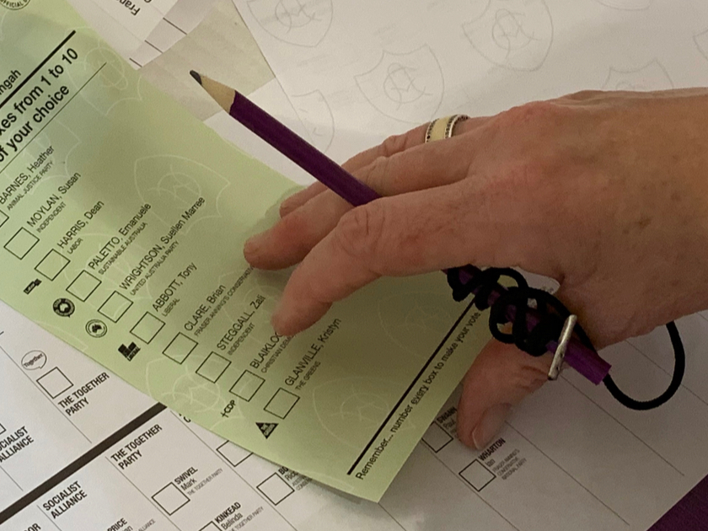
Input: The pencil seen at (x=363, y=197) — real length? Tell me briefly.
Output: 0.155 meters, roughly.
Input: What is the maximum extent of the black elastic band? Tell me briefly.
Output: Somewhere around 0.078 meters.
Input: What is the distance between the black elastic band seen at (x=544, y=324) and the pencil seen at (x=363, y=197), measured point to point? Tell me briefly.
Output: Roughly 0.069 meters in a straight line.
